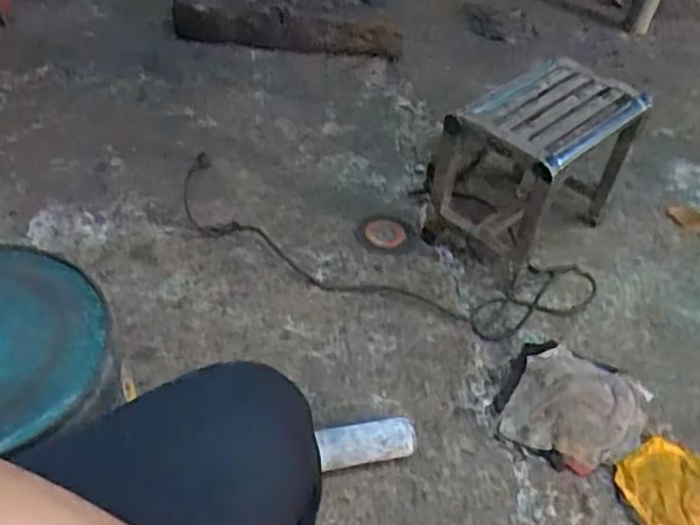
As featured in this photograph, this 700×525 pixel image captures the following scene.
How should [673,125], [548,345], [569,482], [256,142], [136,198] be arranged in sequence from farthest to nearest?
[673,125] > [256,142] > [136,198] > [548,345] > [569,482]

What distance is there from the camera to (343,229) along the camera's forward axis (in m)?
1.314

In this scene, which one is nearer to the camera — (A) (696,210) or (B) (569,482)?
(B) (569,482)

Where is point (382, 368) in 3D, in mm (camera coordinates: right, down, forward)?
(46, 155, 1052)

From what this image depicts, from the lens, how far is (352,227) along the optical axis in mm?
1315

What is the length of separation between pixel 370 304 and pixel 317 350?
0.124 meters

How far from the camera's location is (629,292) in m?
1.248

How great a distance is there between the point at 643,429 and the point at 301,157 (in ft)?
2.443

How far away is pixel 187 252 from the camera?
114.9cm

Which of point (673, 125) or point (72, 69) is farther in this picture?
point (673, 125)

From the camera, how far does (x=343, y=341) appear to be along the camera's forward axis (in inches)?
42.48

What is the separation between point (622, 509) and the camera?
956mm

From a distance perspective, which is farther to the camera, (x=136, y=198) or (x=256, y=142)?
(x=256, y=142)

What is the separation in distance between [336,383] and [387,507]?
0.192 m

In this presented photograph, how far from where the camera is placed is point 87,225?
46.24 inches

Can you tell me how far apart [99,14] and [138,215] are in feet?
2.390

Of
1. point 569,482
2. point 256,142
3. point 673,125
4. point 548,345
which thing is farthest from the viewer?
point 673,125

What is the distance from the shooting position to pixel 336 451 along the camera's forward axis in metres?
0.877

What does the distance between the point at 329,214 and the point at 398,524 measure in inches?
23.97

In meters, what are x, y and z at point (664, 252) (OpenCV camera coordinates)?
(0.601, -0.019, 1.408)

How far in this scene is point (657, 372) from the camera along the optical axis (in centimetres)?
113.0

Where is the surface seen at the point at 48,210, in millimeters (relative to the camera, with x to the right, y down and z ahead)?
(-492, -85, 1160)

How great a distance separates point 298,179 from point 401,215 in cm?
21.6
